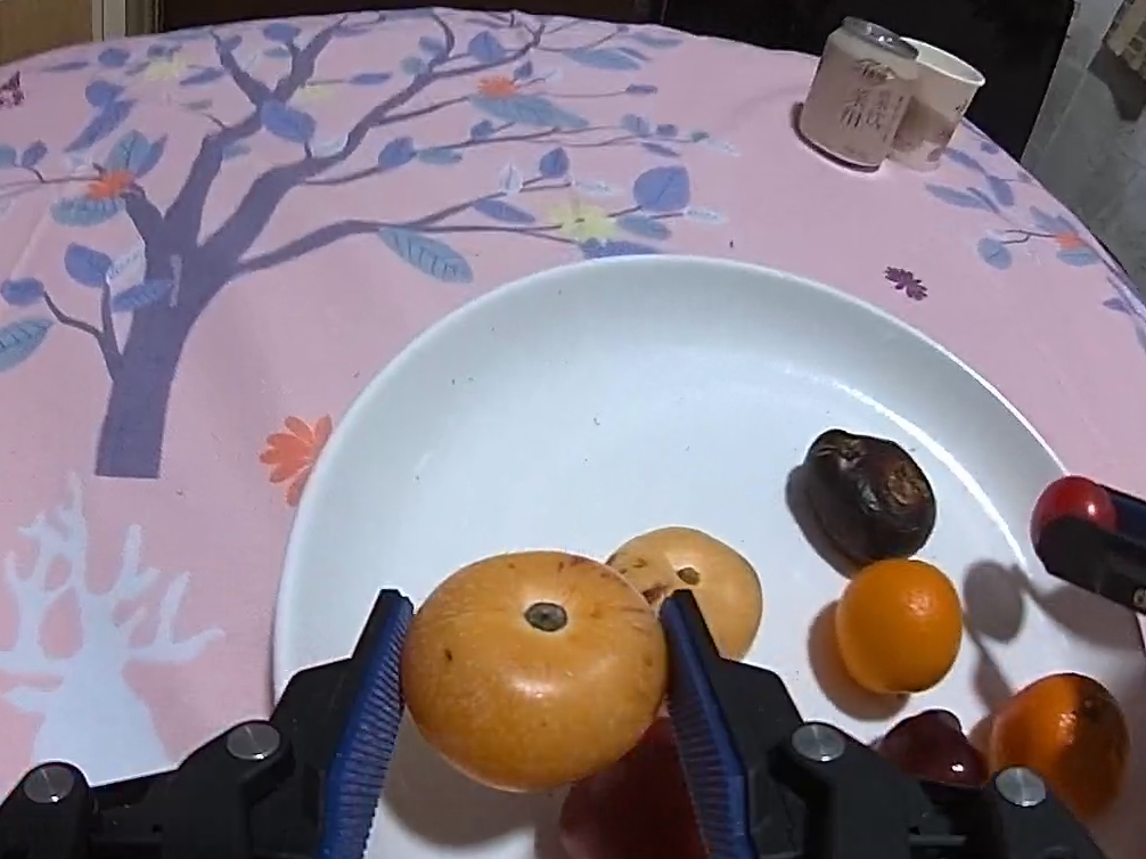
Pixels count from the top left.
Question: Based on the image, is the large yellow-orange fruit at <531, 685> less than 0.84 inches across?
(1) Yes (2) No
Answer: 2

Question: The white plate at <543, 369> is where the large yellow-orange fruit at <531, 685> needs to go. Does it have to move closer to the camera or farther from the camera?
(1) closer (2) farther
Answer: 2

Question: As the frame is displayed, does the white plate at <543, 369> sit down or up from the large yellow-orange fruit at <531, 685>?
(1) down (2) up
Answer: 2

